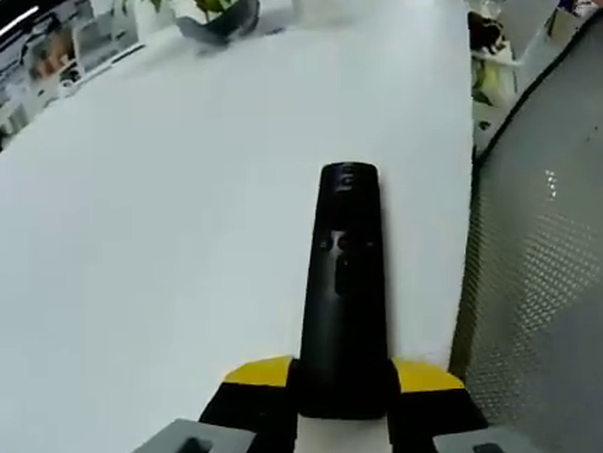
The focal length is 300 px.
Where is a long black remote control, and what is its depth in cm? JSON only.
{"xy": [341, 372], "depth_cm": 10.1}
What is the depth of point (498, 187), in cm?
18.2
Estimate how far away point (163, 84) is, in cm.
37.9
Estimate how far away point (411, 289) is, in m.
0.15
